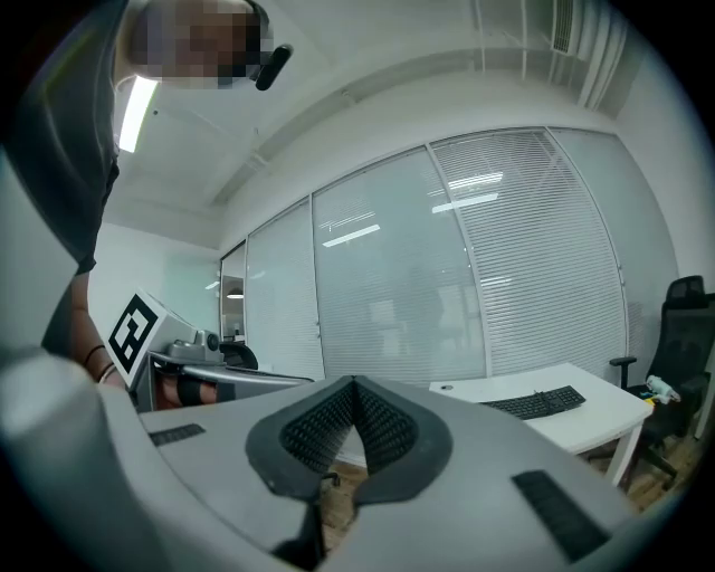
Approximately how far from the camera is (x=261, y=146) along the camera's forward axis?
172.9cm

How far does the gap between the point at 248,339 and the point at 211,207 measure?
8.634ft

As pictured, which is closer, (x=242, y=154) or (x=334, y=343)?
(x=334, y=343)

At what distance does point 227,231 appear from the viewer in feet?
7.216

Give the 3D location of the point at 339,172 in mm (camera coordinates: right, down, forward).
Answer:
(-163, -1051, 1295)

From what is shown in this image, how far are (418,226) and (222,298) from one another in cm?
269.9

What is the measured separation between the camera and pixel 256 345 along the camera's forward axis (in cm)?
154.2

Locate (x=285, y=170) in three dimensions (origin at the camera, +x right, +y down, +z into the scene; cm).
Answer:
(-87.1, -147.3, 168.6)

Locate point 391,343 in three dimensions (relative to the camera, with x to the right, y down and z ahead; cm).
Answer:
(20.4, 30.9, 97.7)

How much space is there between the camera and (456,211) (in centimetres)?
87.3

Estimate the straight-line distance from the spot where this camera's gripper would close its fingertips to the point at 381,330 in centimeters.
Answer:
93.7

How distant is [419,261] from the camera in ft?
3.125

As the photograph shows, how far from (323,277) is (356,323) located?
17.07 inches

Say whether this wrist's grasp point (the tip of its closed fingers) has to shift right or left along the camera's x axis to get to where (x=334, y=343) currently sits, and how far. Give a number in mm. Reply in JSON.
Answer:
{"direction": "left", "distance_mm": 154}

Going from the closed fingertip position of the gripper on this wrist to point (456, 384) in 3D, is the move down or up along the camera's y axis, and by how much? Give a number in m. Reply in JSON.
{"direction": "down", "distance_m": 0.427}

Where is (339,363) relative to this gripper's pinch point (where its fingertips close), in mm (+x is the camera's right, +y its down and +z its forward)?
(-121, 443, 1007)

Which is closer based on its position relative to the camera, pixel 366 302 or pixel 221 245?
pixel 366 302

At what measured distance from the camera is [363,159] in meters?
1.200

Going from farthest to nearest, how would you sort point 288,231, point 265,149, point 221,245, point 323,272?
point 221,245, point 265,149, point 288,231, point 323,272

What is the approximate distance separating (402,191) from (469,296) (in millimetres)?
805

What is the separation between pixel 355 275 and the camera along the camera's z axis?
1127 millimetres

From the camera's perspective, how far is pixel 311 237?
1.346 m

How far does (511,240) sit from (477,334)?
0.558m

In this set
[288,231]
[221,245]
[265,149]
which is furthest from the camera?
[221,245]

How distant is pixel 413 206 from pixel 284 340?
144.4cm

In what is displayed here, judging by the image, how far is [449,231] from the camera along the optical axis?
0.887m

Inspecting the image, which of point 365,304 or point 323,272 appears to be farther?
point 323,272
